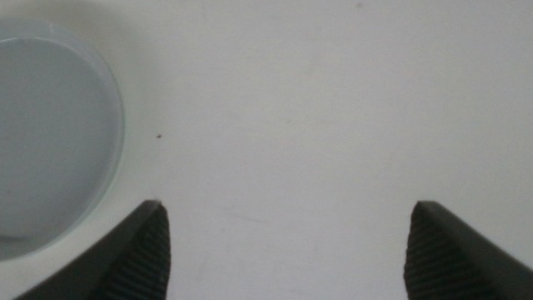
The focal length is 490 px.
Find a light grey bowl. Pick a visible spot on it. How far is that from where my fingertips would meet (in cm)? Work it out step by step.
Where the fingertips would meet: at (285, 239), depth ≈ 11.9 cm
Light grey bowl: at (19, 115), depth ≈ 39.9 cm
Forward = object depth - fingertip depth = 39.9 - 11.9 = 28.0 cm
Right of the fingertips ≈ -19.8 cm
Down from the fingertips ≈ -2.5 cm
Total distance = √(forward² + right² + down²) = √(28.0² + (-19.8)² + (-2.5)²) = 34.4 cm
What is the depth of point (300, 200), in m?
0.355
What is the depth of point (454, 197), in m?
0.342
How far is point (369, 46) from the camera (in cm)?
38.0
